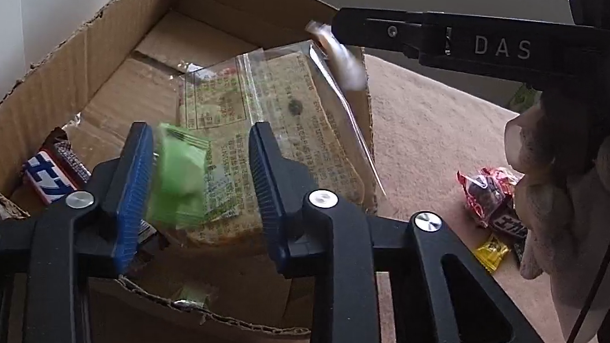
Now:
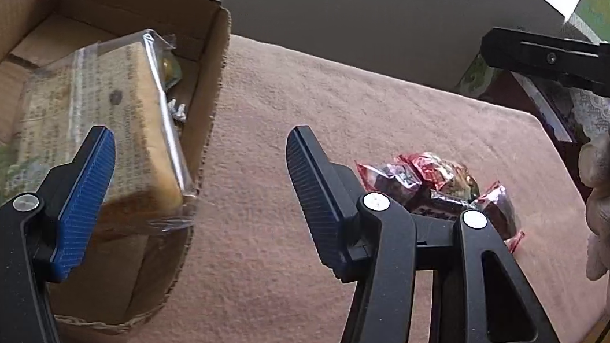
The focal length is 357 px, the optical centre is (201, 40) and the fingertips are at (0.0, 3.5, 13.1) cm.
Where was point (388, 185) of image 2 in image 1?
[481, 194]
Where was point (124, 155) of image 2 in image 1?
[324, 166]
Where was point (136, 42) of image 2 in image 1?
[301, 51]
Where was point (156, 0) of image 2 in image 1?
[277, 4]
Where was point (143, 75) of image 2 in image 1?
[319, 86]
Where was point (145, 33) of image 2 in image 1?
[310, 43]
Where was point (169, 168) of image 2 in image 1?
[369, 177]
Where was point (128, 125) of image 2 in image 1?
[319, 135]
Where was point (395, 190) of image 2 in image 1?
[486, 199]
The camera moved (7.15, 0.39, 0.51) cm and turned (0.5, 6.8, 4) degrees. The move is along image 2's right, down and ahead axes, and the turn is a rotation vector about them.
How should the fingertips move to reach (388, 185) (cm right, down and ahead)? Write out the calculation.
Same point in image 1: (481, 194)
Lens distortion: too large to triangulate
Depth by eye ~ 22.4 cm
Right of the camera ~ 14.0 cm
Down from the camera ~ 10.8 cm
From the fingertips = (right, down, depth) - fingertips = (14.0, 10.8, 22.4) - (0.0, 3.5, 13.1) = (14.0, 7.3, 9.3) cm
If I closed now, would that point be between the fingertips? no
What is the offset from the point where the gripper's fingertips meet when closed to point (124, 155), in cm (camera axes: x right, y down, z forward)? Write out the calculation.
Same point in image 1: (324, 166)
Lens distortion: too large to triangulate
Depth by eye ~ 14.1 cm
Right of the camera ~ -3.2 cm
Down from the camera ~ 4.8 cm
From the fingertips = (right, down, depth) - fingertips = (-3.2, 4.8, 14.1) - (0.0, 3.5, 13.1) = (-3.2, 1.3, 1.0) cm
If I closed now, would that point be between the fingertips? maybe
